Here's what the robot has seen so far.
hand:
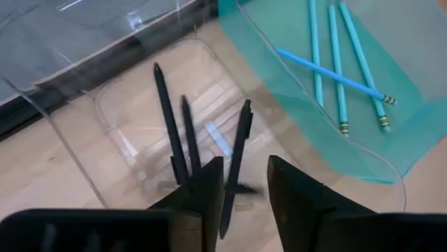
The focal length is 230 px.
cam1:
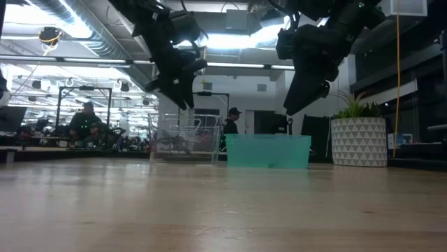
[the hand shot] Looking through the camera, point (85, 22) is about 25.4 centimetres away.
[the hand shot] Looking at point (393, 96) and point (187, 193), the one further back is point (393, 96).
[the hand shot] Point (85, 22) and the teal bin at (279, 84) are 23.2 centimetres apart.
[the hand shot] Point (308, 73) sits 27.4 centimetres from the camera.
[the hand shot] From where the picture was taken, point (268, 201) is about 23.8 centimetres away.
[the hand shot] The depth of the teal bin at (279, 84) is 26.5 centimetres.
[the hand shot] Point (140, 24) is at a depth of 25.0 centimetres.
